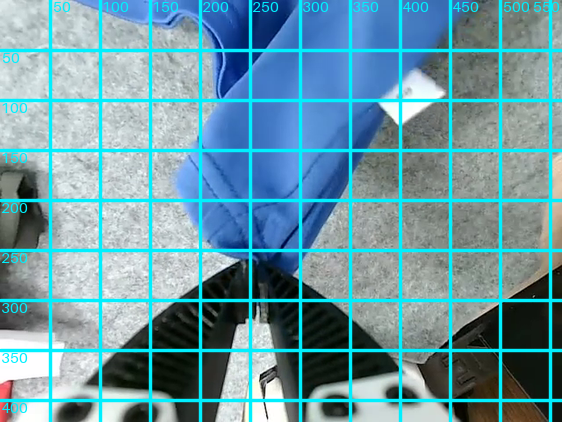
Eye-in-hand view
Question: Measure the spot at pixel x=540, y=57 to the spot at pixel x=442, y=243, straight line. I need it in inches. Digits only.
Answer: 4.3

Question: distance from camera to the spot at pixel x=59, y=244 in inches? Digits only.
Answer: 9.8

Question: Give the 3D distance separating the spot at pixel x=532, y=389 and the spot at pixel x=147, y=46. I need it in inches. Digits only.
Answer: 10.3

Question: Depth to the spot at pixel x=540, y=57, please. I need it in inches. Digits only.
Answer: 8.0

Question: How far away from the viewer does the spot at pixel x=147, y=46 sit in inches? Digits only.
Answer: 8.4

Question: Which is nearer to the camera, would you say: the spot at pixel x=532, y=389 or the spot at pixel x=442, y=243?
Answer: spot at pixel x=532, y=389

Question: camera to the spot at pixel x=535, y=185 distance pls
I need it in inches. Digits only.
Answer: 8.7

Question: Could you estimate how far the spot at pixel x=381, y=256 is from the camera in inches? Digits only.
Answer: 9.3

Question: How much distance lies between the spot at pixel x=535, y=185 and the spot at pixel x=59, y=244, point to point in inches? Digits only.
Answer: 11.0

